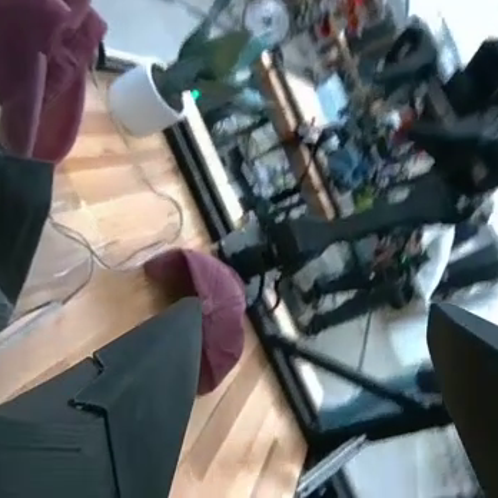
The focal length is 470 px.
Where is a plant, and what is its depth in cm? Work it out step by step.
Pixel: (213, 56)
Endpoints: (189, 34), (245, 85)
Apparent span = √((245 - 189)² + (85 - 34)²) = 76 px
Physical span ≈ 10.2 cm
Depth = focal length × physical span / apparent span = 470 × 10.2 / 76 = 63.1 cm
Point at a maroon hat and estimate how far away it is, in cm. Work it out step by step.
Pixel: (191, 274)
Endpoints: (181, 249), (232, 366)
Apparent span = √((232 - 181)² + (366 - 249)²) = 128 px
Physical span ≈ 16.2 cm
Depth = focal length × physical span / apparent span = 470 × 16.2 / 128 = 59.5 cm
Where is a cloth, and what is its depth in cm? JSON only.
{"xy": [32, 32], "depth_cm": 33.0}
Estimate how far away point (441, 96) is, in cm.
46.4
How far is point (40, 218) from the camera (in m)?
0.355
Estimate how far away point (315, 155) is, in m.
1.966
